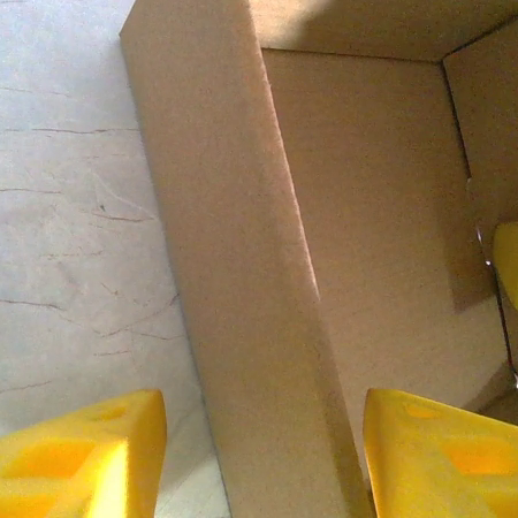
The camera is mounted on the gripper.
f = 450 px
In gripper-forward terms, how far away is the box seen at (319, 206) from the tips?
74 mm
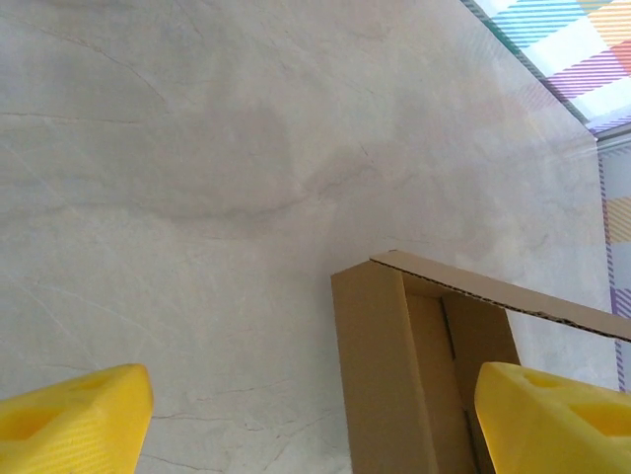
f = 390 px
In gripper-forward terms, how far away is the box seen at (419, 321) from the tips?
188 mm
